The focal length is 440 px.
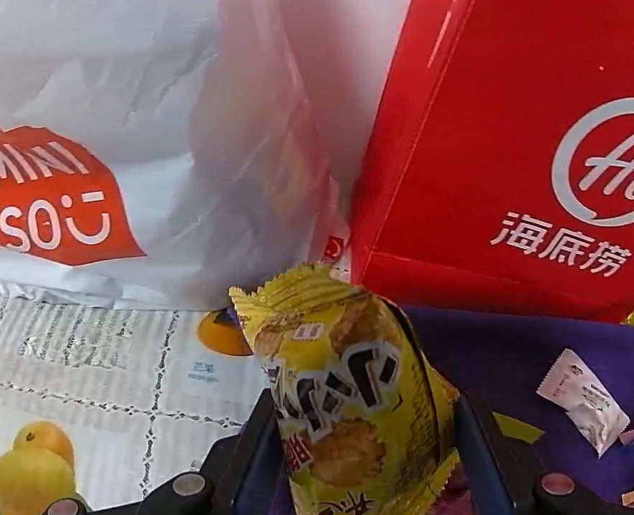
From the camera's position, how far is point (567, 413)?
0.24 m

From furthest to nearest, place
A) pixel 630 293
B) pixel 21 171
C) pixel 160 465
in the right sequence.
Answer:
1. pixel 630 293
2. pixel 160 465
3. pixel 21 171

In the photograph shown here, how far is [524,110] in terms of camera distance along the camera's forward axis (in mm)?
172

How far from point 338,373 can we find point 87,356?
0.20m

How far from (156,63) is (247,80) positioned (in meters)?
0.04

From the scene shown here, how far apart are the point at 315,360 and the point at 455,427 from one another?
0.142 feet

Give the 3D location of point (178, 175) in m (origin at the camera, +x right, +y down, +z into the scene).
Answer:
(-0.052, -0.031, 0.156)

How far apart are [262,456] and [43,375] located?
198 millimetres

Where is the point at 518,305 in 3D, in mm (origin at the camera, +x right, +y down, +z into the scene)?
(135, 31, 271)

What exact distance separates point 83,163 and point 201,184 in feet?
0.16

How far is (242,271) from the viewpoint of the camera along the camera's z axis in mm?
225

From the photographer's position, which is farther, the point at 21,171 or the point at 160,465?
the point at 160,465

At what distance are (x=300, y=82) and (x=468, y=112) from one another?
0.303ft

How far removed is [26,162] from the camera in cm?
15.3

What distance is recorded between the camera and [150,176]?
0.514 ft

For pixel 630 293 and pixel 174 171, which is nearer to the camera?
pixel 174 171

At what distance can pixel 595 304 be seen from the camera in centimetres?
26.2

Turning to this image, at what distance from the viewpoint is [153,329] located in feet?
0.81

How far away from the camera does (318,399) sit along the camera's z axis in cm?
9.1

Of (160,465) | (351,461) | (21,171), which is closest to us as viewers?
(351,461)

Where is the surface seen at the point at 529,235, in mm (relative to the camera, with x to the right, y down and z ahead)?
(119, -14, 227)

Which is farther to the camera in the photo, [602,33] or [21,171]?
[21,171]

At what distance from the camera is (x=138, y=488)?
186mm
